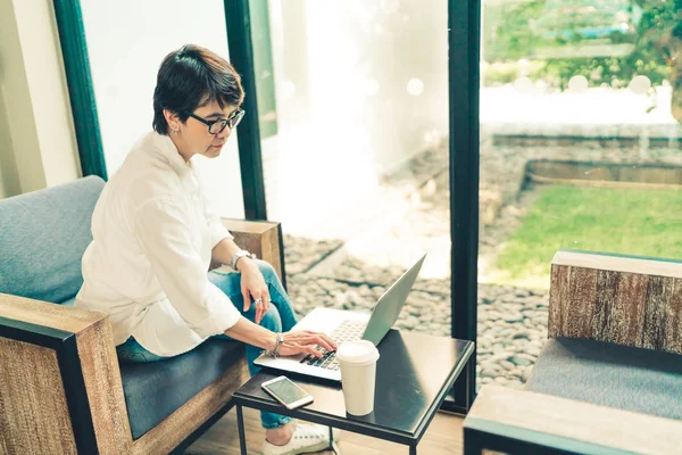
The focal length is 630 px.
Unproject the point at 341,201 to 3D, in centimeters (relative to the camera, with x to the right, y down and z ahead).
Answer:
(0, -10, 236)

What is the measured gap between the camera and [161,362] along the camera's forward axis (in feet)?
5.77

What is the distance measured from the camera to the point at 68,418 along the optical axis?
1499mm

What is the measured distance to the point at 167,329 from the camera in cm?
172

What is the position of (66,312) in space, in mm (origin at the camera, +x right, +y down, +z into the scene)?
(-680, 210, 1568)

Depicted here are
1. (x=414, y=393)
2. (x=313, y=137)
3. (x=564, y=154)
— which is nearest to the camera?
(x=414, y=393)

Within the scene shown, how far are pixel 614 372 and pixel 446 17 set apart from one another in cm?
111

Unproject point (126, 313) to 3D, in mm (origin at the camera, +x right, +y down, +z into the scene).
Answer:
(-581, 233, 1717)

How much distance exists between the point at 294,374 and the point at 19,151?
1626mm

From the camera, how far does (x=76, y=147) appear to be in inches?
103

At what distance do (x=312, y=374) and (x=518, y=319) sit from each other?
94 centimetres

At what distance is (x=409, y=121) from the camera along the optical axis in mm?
2070

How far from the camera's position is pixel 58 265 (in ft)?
6.81

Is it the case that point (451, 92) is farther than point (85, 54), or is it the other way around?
point (85, 54)

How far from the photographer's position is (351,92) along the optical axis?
2.17 meters

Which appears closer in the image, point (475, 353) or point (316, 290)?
point (475, 353)

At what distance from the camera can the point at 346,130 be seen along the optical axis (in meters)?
2.23

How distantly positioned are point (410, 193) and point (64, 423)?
4.10 feet

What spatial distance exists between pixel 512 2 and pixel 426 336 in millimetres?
978

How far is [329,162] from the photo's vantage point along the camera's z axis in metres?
2.32

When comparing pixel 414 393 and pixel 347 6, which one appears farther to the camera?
pixel 347 6

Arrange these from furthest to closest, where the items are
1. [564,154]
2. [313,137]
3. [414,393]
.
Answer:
[313,137], [564,154], [414,393]

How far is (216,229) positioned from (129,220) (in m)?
0.42
